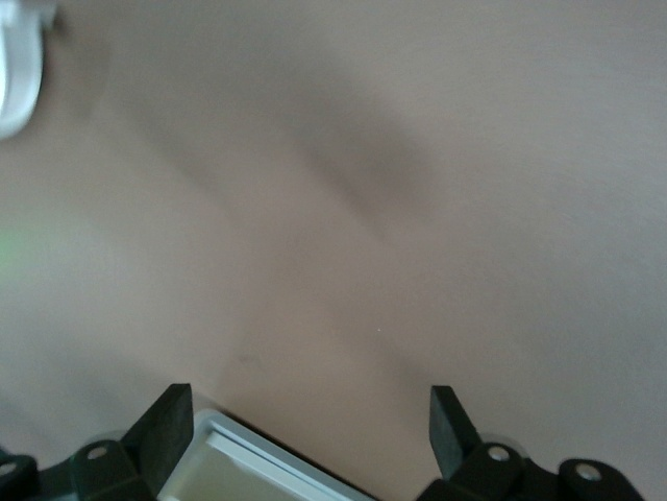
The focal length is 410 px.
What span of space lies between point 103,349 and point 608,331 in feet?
1.38

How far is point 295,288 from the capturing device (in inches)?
11.33

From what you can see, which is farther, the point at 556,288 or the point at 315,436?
the point at 315,436

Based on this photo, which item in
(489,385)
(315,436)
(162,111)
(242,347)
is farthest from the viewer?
(315,436)

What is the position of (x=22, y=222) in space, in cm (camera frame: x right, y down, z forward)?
(-26.9, -2.8, 34.3)

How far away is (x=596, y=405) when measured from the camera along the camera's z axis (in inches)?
10.16

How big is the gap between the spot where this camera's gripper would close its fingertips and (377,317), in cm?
12.2

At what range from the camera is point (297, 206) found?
25.7 centimetres

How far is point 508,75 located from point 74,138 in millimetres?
284

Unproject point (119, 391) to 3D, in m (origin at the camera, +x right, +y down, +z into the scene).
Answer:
(-0.227, 0.142, 0.417)

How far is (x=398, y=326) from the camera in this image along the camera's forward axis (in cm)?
27.6

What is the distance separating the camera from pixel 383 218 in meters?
0.24

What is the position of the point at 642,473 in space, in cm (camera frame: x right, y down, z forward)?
(20.6, 14.7, 27.1)

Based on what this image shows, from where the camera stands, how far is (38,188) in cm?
31.9

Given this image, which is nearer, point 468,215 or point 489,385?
point 468,215

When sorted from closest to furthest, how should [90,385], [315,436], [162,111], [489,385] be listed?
[162,111]
[489,385]
[315,436]
[90,385]

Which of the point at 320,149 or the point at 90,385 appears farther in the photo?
the point at 90,385

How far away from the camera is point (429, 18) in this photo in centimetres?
19.0

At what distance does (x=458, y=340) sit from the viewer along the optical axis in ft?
0.88

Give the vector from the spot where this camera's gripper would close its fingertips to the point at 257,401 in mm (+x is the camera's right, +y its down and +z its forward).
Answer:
(-60, 68, 194)

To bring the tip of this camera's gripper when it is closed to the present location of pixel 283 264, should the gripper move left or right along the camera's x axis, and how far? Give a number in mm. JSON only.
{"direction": "left", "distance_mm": 26}

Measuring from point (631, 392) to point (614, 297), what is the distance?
70mm

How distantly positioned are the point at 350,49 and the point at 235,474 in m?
0.35

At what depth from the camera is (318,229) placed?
0.26 metres

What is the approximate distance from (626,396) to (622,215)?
0.12 meters

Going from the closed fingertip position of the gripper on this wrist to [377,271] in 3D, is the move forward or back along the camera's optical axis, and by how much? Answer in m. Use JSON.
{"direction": "forward", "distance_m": 0.097}

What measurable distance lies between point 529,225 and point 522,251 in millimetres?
16
